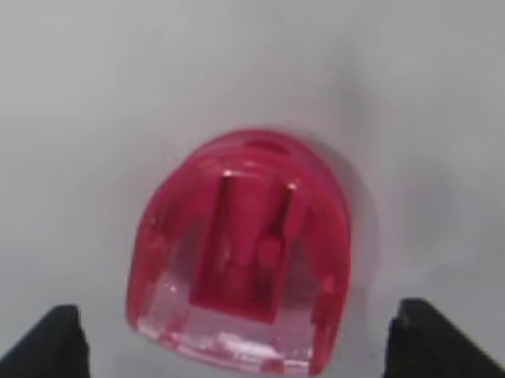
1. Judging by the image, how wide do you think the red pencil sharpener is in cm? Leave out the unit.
3.6
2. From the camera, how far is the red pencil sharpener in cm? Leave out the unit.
12.5
